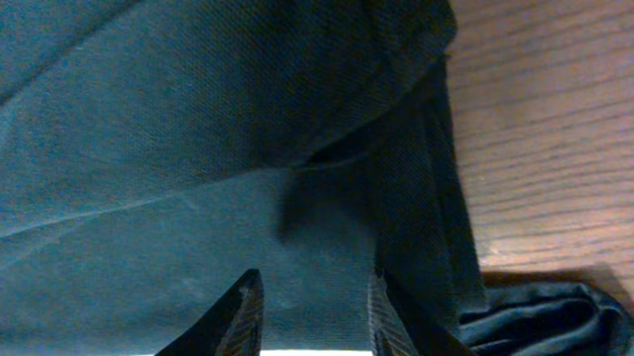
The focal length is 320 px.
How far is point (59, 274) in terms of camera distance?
0.141 m

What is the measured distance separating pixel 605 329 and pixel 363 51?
119 mm

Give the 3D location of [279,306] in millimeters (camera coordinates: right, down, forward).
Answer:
(-13, 50, 123)

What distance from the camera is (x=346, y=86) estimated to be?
8.8cm

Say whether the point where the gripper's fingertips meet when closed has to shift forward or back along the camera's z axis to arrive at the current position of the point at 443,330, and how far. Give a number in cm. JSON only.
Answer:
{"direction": "back", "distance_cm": 3.5}

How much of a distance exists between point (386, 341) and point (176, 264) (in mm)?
86

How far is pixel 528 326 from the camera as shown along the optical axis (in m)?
0.110

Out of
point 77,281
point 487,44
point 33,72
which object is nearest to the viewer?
point 487,44

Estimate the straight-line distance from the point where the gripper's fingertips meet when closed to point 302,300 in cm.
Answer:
2.8

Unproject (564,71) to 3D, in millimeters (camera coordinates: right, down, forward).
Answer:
(68, -28, 86)

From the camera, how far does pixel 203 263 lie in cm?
12.3

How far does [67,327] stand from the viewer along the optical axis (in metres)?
0.153

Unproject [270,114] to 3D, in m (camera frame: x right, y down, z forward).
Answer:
(-0.013, -0.018, 0.094)

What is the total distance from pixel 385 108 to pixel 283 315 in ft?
0.285

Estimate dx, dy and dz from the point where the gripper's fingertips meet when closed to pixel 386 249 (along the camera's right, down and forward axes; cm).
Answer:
(2.4, -1.1, 1.0)

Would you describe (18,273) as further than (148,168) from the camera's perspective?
Yes

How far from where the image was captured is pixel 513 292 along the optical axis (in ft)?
0.359

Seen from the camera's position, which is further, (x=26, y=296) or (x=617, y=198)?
(x=26, y=296)

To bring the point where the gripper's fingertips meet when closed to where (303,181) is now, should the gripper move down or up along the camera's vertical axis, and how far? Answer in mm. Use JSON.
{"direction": "up", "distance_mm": 33}

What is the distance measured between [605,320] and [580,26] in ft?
0.305

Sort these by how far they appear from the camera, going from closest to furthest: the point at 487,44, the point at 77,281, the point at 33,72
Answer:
the point at 487,44 → the point at 33,72 → the point at 77,281

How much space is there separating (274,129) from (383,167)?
0.035m

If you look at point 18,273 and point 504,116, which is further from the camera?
point 18,273

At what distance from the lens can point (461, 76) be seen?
0.091 metres

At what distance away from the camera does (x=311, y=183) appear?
0.103 m

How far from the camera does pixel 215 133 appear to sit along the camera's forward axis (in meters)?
0.098
